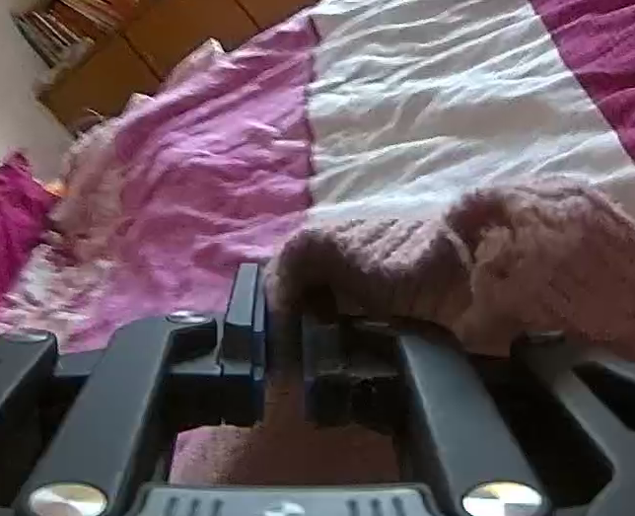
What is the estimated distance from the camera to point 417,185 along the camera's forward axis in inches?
24.07

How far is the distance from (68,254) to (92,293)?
0.898 ft

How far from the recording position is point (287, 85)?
3.278 ft

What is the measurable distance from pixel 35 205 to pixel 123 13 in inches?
50.94

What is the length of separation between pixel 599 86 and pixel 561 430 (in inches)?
19.24

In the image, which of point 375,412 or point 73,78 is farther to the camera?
point 73,78

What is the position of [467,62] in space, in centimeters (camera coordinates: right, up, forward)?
(15.0, 18.9, 69.9)

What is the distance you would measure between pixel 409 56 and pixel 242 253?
0.298 metres

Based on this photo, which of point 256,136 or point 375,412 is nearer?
point 375,412

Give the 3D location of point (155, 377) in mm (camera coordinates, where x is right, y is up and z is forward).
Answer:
(-19, -14, 84)

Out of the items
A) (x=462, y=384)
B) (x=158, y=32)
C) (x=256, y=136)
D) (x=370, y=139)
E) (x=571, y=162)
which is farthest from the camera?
(x=158, y=32)

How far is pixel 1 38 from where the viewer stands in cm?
250.8

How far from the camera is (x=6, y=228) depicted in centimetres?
130.8

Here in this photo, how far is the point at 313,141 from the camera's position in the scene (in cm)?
83.5

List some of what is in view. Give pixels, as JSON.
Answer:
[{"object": "single pink knit garment", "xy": [566, 271]}]

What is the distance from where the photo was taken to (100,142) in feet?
4.265

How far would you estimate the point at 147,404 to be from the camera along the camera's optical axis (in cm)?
7.8

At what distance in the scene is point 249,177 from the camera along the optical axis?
34.45 inches
